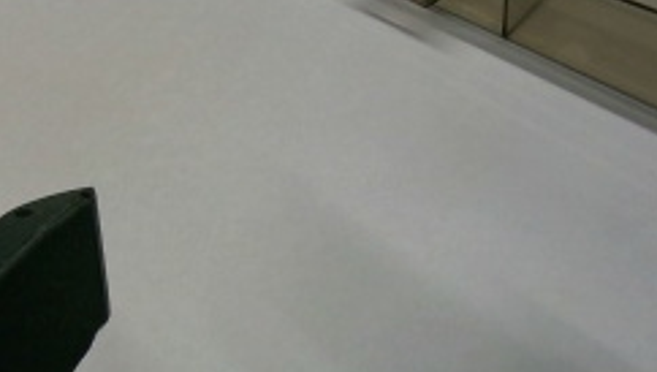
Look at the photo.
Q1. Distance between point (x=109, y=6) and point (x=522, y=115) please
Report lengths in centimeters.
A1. Approximately 16.1 centimeters

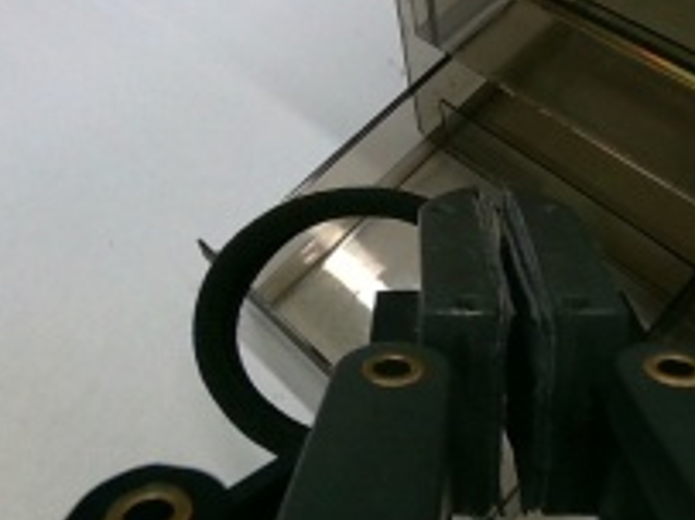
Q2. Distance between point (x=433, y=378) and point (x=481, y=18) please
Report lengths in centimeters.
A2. Approximately 9.6 centimeters

